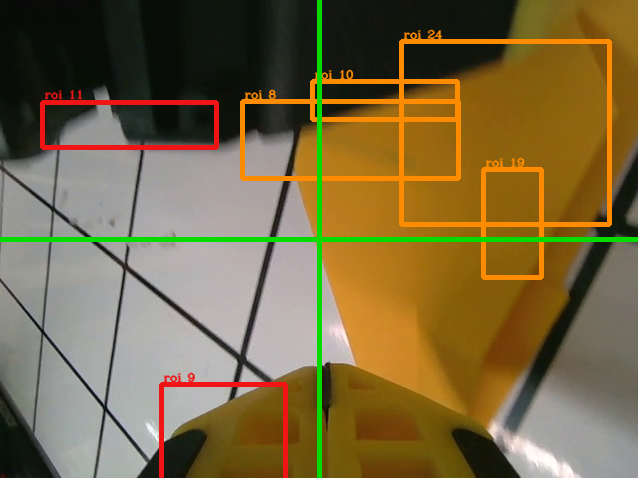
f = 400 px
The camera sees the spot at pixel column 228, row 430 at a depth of 0.063 meters.
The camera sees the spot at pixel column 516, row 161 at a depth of 0.104 meters.
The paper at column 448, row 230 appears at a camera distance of 0.116 meters.
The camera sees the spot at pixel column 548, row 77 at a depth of 0.098 meters.
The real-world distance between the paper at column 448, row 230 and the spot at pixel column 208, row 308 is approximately 0.117 meters.
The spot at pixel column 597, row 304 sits 0.096 meters from the camera.
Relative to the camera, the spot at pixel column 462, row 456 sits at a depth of 0.055 meters.
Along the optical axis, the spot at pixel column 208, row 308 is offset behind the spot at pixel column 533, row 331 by 0.078 meters.
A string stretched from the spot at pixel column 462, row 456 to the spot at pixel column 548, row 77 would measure 0.091 meters.
